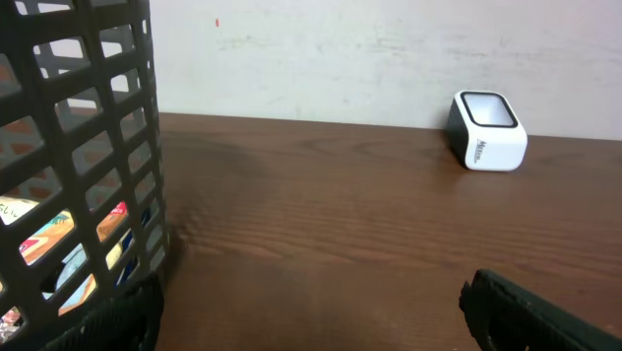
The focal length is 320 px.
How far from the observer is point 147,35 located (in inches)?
7.24

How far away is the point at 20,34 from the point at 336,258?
0.280 metres

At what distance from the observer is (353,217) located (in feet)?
1.240

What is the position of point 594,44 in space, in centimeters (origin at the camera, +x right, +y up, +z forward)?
(45.5, 20.9, 50.5)

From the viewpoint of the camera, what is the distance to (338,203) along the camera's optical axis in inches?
15.72

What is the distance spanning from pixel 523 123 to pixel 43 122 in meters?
0.678

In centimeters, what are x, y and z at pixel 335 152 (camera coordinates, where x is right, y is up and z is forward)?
(3.8, 3.6, 50.8)

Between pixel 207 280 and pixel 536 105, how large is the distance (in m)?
0.608

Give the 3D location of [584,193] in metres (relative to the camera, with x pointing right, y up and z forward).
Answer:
(0.376, -0.025, 0.434)

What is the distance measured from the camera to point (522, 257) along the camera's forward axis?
331mm

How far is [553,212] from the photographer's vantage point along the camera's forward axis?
0.397 metres

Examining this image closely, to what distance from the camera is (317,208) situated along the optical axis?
1.274ft

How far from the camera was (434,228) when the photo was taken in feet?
1.201

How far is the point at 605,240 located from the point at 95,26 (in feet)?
1.652

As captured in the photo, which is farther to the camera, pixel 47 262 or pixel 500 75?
pixel 500 75

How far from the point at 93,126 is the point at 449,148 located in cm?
51.0

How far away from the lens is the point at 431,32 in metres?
0.510

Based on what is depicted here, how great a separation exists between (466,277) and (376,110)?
357 mm

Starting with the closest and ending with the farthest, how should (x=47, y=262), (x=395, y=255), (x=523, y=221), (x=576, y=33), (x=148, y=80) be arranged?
(x=47, y=262), (x=148, y=80), (x=395, y=255), (x=523, y=221), (x=576, y=33)

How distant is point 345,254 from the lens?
1.075ft

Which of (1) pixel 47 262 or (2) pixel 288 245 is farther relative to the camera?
(2) pixel 288 245

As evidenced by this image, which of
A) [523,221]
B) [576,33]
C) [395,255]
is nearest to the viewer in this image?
[395,255]

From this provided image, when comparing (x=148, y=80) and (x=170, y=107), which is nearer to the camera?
(x=148, y=80)
